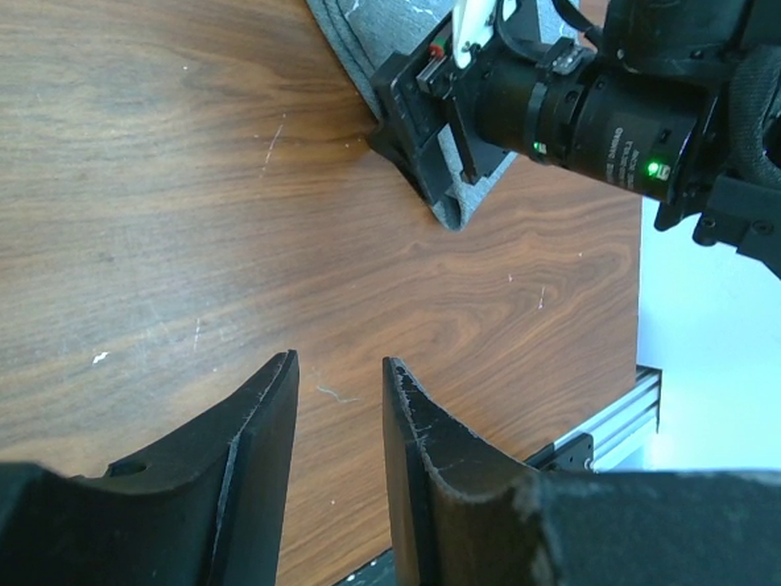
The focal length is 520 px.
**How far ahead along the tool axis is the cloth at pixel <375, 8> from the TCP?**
284 mm more.

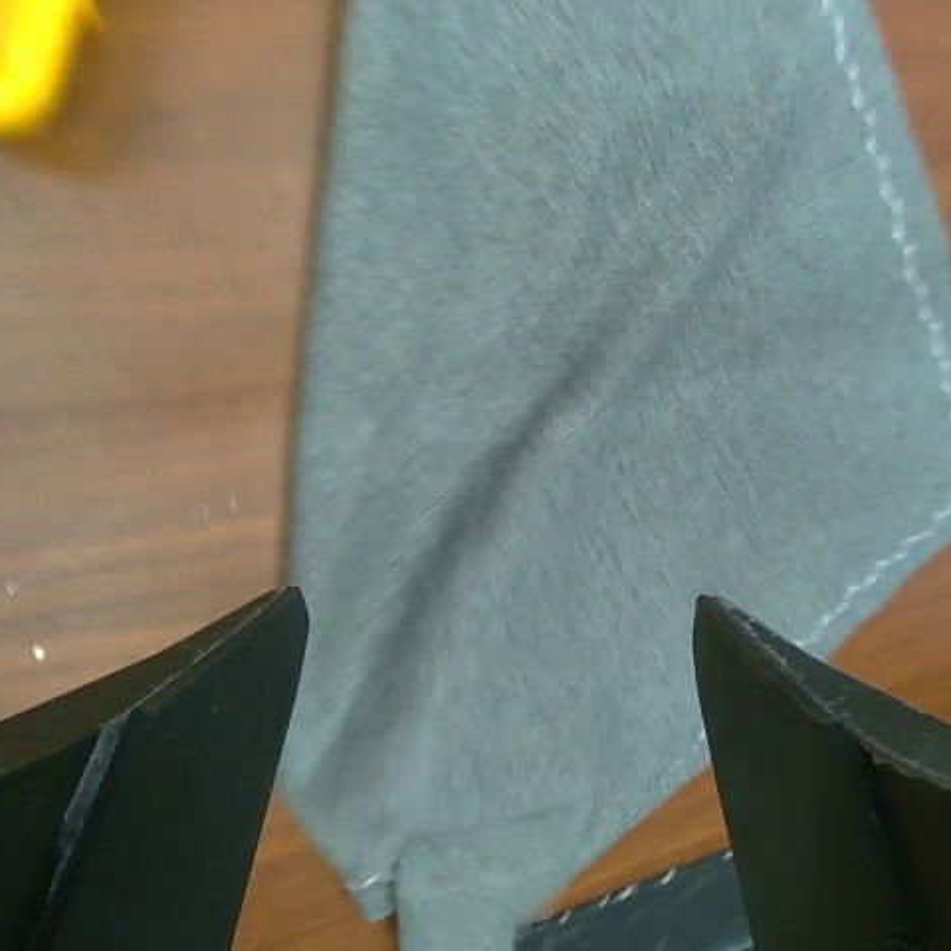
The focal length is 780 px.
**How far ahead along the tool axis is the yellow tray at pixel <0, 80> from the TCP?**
128 mm more.

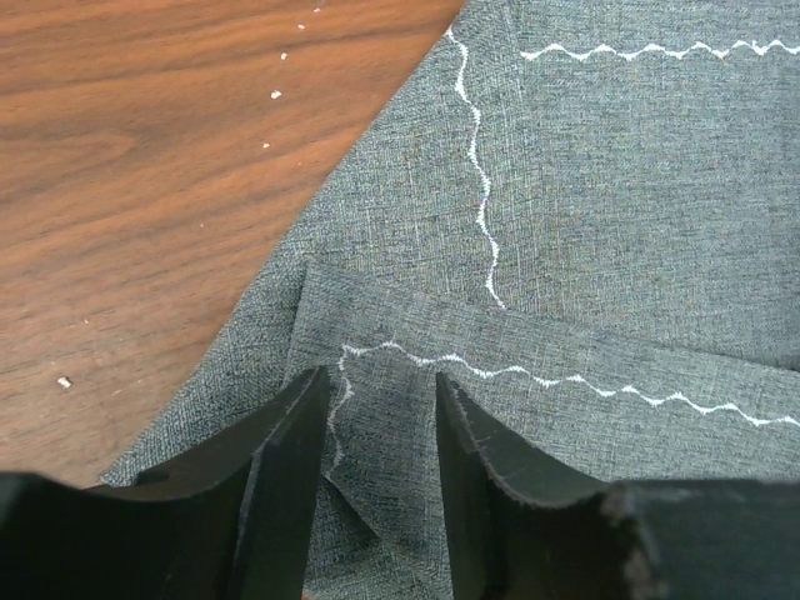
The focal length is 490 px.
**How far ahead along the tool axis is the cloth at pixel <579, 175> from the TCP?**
80 mm more.

